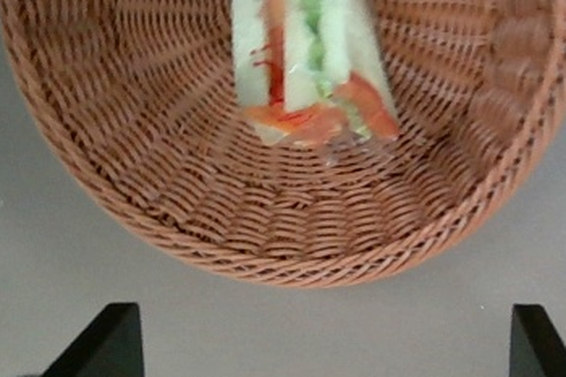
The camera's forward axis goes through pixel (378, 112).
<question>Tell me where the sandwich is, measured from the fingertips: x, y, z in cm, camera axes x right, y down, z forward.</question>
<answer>(-1.8, -9.4, 8.4)</answer>
